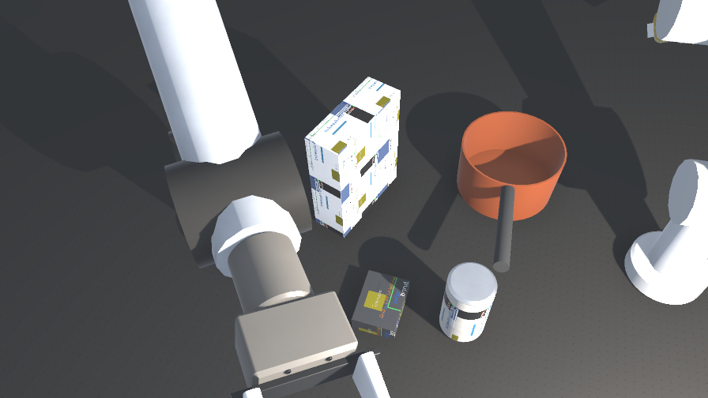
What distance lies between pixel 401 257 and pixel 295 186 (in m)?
0.424

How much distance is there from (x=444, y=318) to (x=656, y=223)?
42.4cm

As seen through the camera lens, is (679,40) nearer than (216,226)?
No

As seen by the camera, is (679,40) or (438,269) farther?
(438,269)

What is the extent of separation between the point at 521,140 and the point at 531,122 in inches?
1.88

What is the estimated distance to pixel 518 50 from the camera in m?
1.238

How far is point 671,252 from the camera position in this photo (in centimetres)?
80.8

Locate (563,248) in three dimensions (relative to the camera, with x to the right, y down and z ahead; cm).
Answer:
(34.2, 8.1, 92.0)

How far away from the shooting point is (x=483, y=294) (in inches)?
29.01

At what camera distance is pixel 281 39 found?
1.283 meters

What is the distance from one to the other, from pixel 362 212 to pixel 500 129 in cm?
29.5

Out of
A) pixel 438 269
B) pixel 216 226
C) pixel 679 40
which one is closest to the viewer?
pixel 216 226

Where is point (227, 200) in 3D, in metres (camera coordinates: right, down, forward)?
(-0.116, 0.001, 0.515)

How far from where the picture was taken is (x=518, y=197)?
35.62 inches

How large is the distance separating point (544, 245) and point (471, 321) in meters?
0.237

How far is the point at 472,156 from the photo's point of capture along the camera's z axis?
1043 mm

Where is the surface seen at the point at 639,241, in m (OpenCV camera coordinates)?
(0.447, 0.066, 0.884)

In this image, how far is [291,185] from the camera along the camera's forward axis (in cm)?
52.9

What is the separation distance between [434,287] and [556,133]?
0.336 metres

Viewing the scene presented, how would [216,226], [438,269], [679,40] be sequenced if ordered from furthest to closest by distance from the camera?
[438,269] > [679,40] > [216,226]

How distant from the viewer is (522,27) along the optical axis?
1289 mm

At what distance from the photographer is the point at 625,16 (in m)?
1.303
